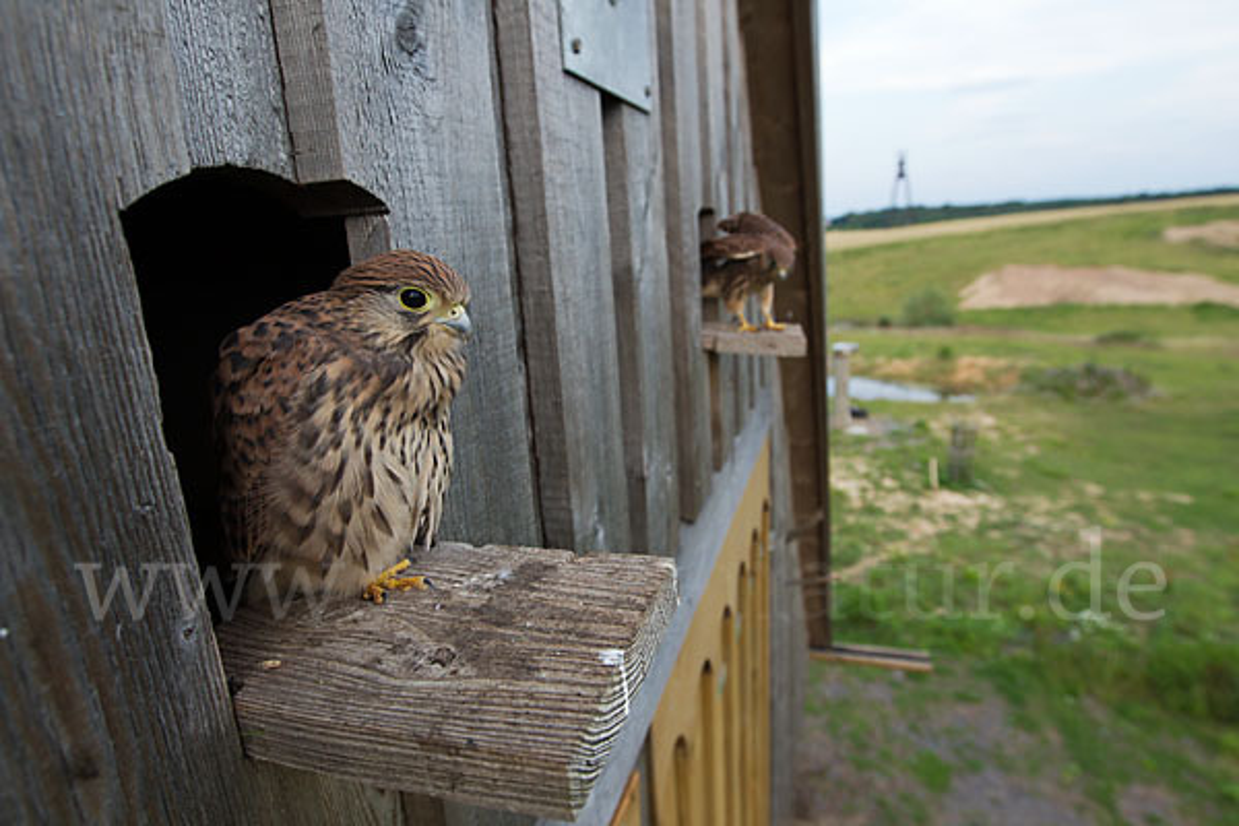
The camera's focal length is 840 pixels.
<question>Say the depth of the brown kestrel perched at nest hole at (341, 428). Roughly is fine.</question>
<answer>42 cm</answer>
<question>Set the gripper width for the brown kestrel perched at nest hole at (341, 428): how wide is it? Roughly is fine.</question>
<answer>12 cm</answer>
